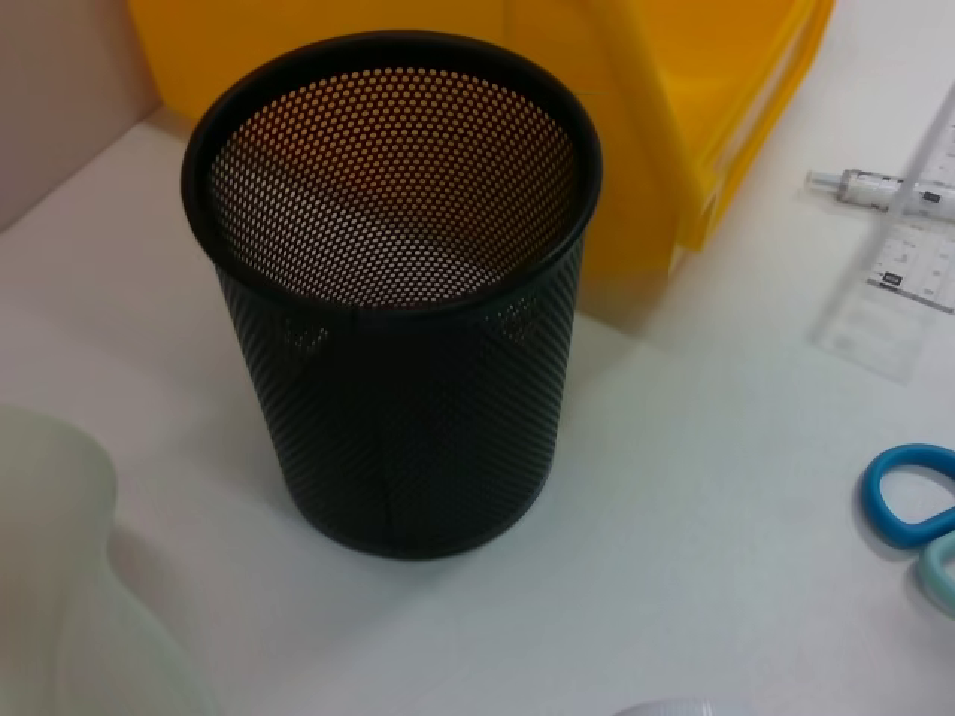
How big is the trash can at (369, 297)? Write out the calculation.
True span ≈ 12.7 cm
Endpoints: (328, 534), (416, 33)
Span in pixels = √((416 − 328)² + (534 − 33)²) = 509 px
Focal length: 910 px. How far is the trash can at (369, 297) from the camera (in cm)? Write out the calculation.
Distance = focal length × true span ÷ span in pixels = 910 × 12.7 ÷ 509 = 22.7 cm
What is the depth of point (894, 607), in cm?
23.3
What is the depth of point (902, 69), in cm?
36.8
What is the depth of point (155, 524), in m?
0.25
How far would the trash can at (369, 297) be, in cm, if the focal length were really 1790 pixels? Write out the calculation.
Distance = focal length × true span ÷ span in pixels = 1790 × 12.7 ÷ 509 = 44.7 cm
